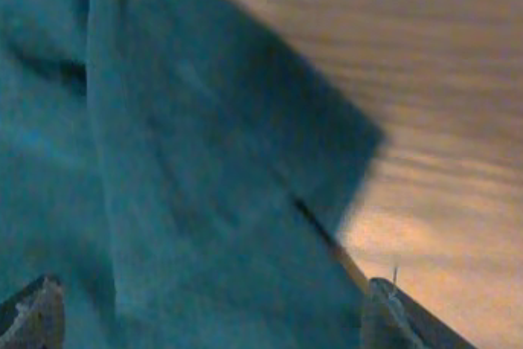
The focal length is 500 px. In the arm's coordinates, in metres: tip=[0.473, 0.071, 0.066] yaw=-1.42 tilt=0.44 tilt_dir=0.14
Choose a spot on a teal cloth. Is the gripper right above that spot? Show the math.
Teal cloth: pixel (23, 113)
Spot straight below the gripper: (212, 240)
Offset right in the image ≈ -0.064 m
Offset up in the image ≈ 0.043 m
Image right, in the arm's axes = (cos(yaw), sin(yaw)) = (cos(-1.42), sin(-1.42)) = (0.150, -0.989)
Image up, in the arm's axes = (-sin(yaw), cos(yaw)) = (0.989, 0.150)
Move = offset right × image right + offset up × image up = -0.064 × (0.150, -0.989) + 0.043 × (0.989, 0.150) = (0.033, 0.070) m
New position = tip + move = (0.473, 0.071) + (0.033, 0.070) = (0.506, 0.141) m
Length of the move = √(0.033² + 0.070²) = 0.077 m
Lined up (within 0.02 m)? 0.077 ≥ 0.02, so no
